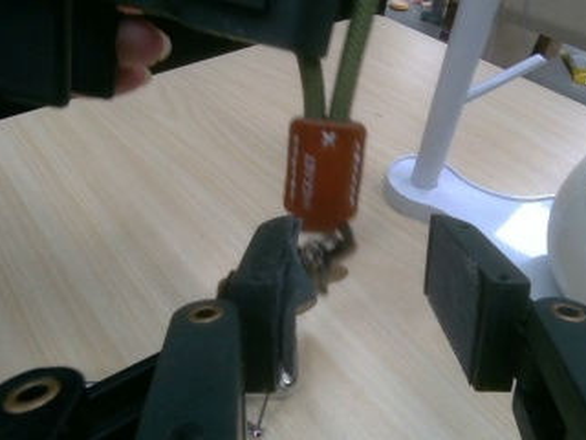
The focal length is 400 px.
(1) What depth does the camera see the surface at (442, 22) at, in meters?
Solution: The depth is 2.092 m.
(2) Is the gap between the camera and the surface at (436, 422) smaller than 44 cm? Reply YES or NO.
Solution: YES.
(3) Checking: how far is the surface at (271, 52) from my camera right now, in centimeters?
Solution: Around 45.4 cm.
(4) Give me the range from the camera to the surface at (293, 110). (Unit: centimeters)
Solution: 37.2 cm or so.
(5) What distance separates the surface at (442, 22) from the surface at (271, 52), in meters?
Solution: Straight line: 2.040 m.
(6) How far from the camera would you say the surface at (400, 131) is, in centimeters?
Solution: About 35.8 cm.
